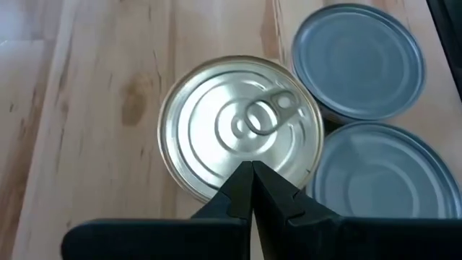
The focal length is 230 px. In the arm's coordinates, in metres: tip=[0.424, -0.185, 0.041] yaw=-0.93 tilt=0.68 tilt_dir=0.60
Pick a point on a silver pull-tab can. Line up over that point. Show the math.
Silver pull-tab can: pixel (242, 123)
Where the gripper would land: (246, 183)
Error right in the image ≈ -0.005 m
Error up in the image ≈ 0.025 m
Image right, in the arm's axes = (cos(yaw), sin(yaw)) = (cos(-0.93), sin(-0.93)) = (0.598, -0.802)
Image up, in the arm's axes = (-sin(yaw), cos(yaw)) = (0.802, 0.598)
Move = error right × image right + error up × image up = -0.005 × (0.598, -0.802) + 0.025 × (0.802, 0.598) = (0.017, 0.019) m
Goal = tip + move = (0.424, -0.185) + (0.017, 0.019) = (0.441, -0.166) m
Distance to move = √(0.017² + 0.019²) = 0.025 m
Already lined up (within 0.02 m)? 0.025 ≥ 0.02, so no
